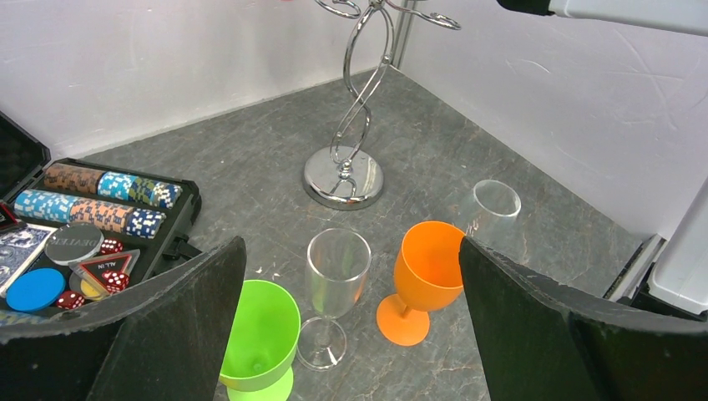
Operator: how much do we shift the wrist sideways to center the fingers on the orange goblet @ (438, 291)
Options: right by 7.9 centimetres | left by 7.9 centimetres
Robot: right by 7.9 centimetres
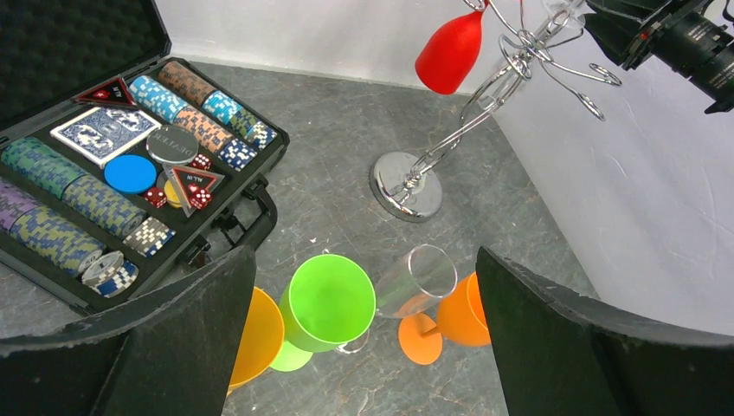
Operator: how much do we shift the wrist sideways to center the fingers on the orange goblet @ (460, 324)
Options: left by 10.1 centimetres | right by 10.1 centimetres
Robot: right by 10.1 centimetres
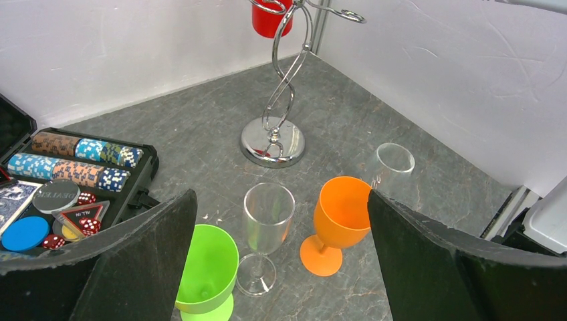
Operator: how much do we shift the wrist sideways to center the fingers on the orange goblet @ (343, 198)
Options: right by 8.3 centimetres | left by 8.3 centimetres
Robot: right by 8.3 centimetres
